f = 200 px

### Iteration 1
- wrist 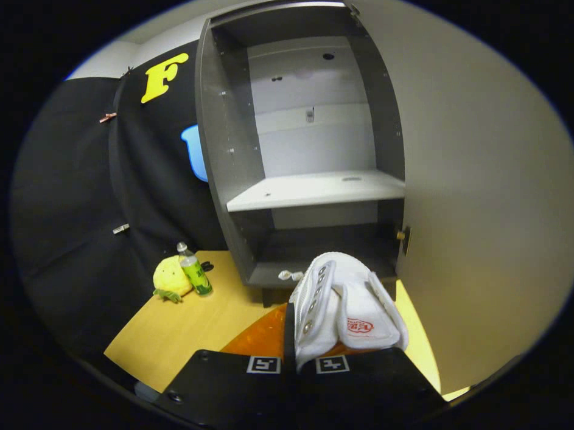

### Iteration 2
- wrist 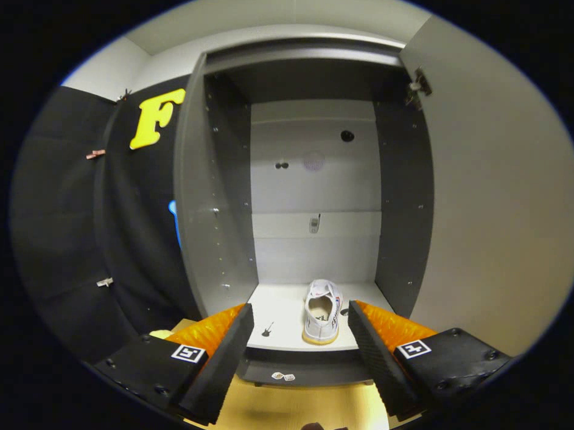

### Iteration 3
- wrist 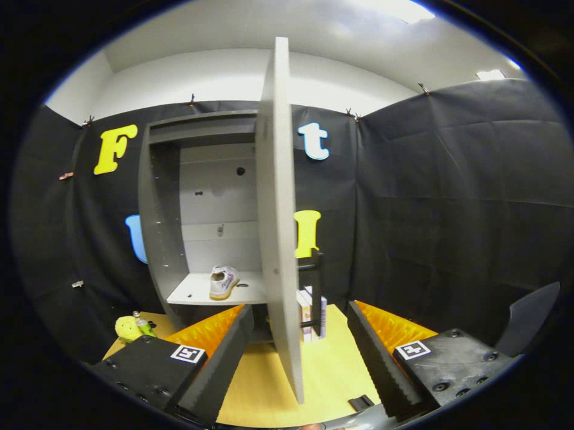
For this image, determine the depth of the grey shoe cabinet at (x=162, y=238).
55.8 centimetres.
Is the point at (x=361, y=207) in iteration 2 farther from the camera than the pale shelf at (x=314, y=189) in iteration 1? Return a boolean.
True
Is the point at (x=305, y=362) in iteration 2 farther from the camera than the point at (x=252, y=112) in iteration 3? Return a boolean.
False
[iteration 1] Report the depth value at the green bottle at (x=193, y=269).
51.2 centimetres.
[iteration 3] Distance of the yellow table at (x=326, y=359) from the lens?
53.9 centimetres.
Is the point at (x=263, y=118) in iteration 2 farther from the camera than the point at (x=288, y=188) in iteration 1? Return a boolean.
True
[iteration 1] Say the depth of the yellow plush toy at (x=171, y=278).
52.7 centimetres.
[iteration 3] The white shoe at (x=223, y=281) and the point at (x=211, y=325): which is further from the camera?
The white shoe at (x=223, y=281).
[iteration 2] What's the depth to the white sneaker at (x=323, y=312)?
34.3 centimetres.
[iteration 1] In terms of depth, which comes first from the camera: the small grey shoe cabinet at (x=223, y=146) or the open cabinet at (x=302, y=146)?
The small grey shoe cabinet.
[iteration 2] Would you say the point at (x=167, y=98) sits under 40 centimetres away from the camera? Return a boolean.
False
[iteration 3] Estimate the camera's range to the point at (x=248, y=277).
72.8 centimetres.
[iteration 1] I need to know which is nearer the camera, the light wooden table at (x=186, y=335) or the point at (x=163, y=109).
The light wooden table at (x=186, y=335).
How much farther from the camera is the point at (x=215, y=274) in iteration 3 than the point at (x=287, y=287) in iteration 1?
21.9 centimetres.
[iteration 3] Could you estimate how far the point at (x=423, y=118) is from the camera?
66.7 centimetres.
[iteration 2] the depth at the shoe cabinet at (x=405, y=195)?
33.1 centimetres.
